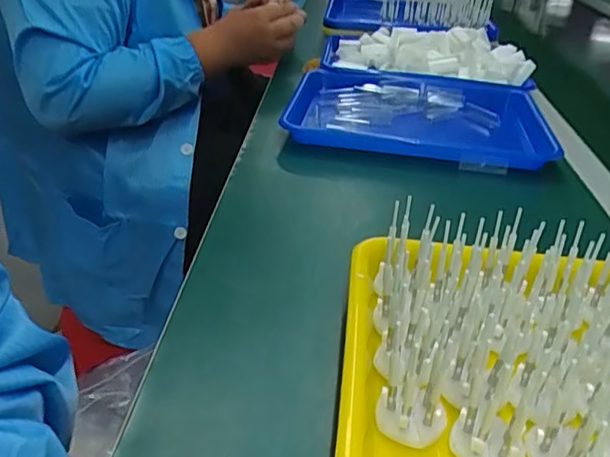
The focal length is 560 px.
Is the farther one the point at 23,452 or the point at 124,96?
the point at 124,96

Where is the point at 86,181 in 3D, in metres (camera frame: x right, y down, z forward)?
(-0.367, -0.078, 0.933)

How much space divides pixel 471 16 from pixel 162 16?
2.025ft

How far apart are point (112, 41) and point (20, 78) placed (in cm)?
14.5

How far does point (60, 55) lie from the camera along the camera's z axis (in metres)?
0.79

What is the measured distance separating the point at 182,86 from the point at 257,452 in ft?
2.19

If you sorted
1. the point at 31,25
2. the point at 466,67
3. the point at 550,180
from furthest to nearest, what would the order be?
the point at 466,67 > the point at 31,25 > the point at 550,180

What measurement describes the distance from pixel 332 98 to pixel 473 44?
0.33 metres

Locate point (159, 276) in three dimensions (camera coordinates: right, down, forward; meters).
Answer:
(-0.260, 0.086, 0.992)

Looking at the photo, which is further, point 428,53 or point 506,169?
point 428,53

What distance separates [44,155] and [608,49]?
97.84 inches

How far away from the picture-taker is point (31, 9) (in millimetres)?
775

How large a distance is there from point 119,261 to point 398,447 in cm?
77.6

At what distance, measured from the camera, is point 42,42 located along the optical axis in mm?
790

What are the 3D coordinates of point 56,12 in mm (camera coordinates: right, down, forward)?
(-347, -302, 780)

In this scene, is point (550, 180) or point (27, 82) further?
point (27, 82)

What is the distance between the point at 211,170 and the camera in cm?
114.6

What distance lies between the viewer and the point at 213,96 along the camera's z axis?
3.768 ft

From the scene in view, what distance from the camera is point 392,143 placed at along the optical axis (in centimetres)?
65.7

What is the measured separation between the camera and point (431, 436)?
0.31m

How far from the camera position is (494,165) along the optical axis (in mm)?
649

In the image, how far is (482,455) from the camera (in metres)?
0.29

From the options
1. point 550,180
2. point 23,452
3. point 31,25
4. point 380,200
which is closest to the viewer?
point 23,452
